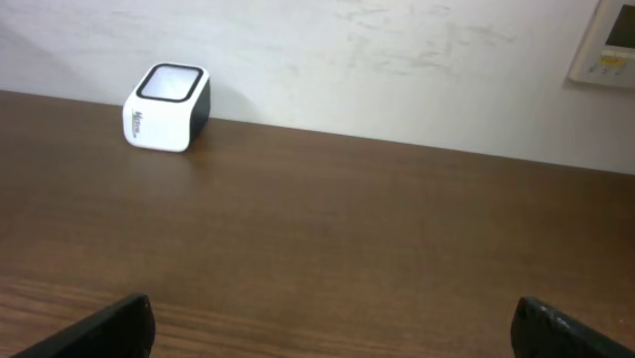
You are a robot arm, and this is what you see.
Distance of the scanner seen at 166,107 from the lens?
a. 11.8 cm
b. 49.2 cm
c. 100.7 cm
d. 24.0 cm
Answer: b.
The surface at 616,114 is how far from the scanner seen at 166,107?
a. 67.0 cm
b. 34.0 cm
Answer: a.
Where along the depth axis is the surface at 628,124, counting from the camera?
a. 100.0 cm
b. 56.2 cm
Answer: b.
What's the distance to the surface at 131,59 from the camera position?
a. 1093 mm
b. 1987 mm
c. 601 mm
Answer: c.
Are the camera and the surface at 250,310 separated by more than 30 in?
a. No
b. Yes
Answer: a.
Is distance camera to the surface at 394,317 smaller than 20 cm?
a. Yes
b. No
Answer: b.
